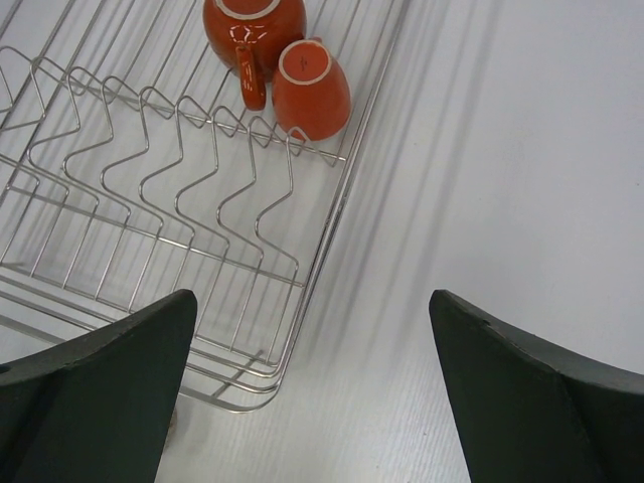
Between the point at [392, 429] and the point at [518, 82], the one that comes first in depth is the point at [392, 429].
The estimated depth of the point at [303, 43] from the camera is 0.28 meters.
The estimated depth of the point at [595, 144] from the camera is 0.34 meters.
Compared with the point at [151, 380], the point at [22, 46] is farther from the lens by 0.29 meters.
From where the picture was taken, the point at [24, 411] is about 0.06 meters away.
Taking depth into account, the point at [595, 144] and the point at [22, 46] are 0.56 meters apart.
